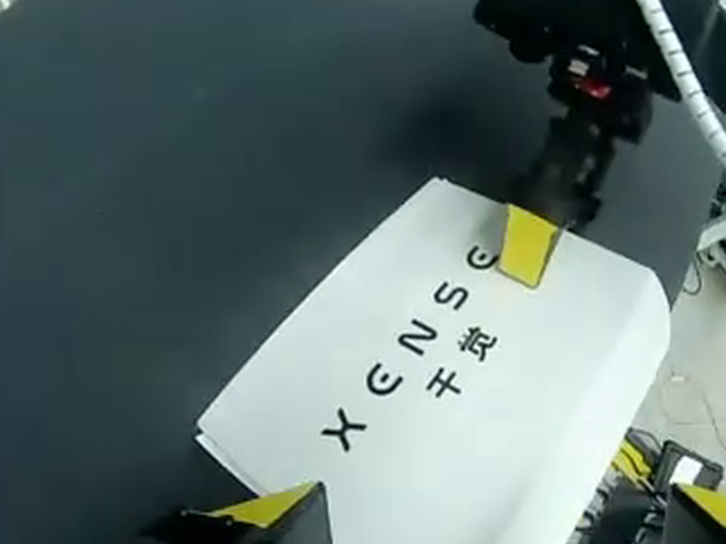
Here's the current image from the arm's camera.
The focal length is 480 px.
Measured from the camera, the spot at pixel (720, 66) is 74 centimetres away.
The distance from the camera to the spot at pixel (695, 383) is 118 centimetres.
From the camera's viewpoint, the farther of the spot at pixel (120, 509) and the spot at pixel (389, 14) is the spot at pixel (389, 14).
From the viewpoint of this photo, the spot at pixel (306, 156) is 32 centimetres away.
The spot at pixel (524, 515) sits 16 centimetres from the camera.
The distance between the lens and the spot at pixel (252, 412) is 21 centimetres.
